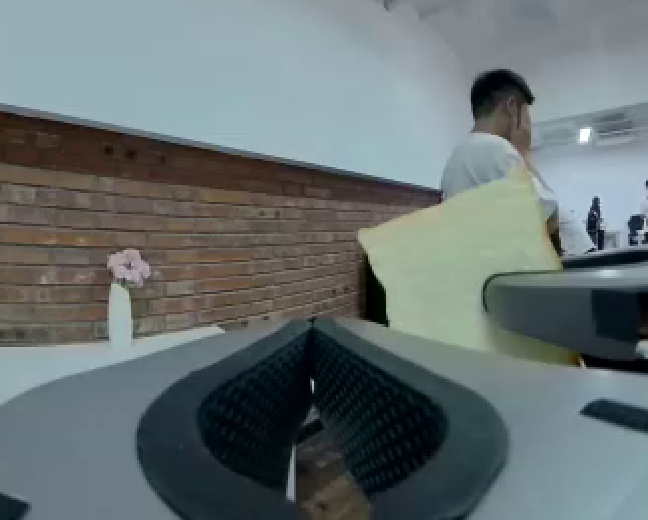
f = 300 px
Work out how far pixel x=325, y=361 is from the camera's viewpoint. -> Close to 10.8cm.
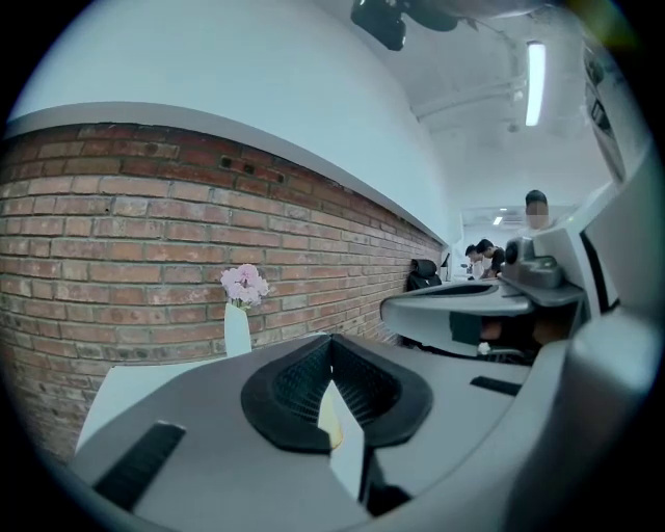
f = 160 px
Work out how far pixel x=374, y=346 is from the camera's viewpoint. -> Close to 8.7cm.
